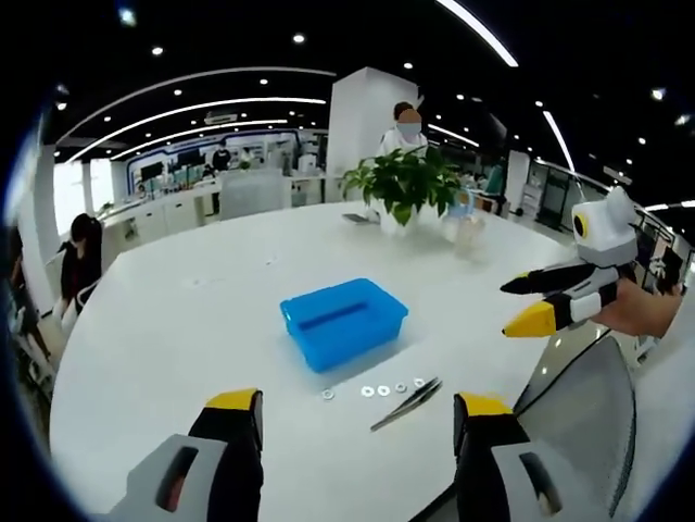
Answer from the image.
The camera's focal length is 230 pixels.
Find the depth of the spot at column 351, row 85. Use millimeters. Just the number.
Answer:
2329
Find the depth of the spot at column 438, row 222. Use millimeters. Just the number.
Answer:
995
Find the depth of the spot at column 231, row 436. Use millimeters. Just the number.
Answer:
59
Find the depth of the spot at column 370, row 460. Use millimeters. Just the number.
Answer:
196
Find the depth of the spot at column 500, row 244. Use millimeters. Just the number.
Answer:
841
